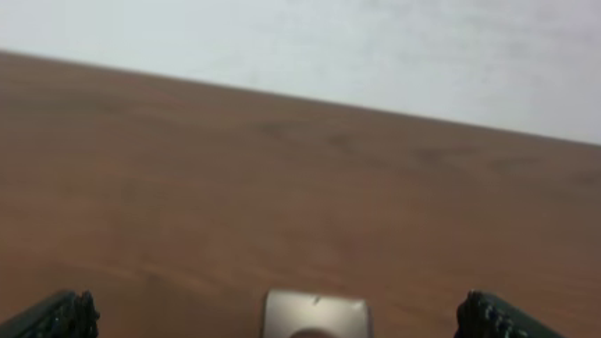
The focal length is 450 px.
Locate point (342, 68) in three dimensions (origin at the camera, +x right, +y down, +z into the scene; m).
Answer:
(0.056, -0.133, 0.602)

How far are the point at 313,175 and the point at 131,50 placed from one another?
12.31 inches

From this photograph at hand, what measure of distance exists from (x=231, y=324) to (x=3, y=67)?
0.48 m

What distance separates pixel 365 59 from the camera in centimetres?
59.5

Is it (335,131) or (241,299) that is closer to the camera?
(241,299)

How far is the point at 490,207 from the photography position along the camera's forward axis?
487mm

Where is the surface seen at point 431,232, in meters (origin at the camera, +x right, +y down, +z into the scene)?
(0.124, 0.061, 0.437)

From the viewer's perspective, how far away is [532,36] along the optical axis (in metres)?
0.58

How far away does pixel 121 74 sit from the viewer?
59.5cm

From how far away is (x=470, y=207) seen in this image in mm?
480

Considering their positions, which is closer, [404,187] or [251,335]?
[251,335]

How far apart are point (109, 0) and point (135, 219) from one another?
32.6cm

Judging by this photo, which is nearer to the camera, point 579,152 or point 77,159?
point 77,159

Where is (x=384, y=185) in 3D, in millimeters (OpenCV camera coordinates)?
(89, 17, 487)

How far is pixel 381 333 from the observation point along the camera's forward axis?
334 mm

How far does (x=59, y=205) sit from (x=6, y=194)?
4.9 centimetres

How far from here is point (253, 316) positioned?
1.070ft

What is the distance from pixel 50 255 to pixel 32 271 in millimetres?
19

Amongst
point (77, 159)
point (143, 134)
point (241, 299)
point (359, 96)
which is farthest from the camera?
point (359, 96)

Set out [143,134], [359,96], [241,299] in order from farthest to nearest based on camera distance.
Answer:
[359,96], [143,134], [241,299]

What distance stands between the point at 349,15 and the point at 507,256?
331mm

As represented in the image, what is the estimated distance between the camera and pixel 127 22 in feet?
1.87

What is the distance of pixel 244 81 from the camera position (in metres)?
0.61
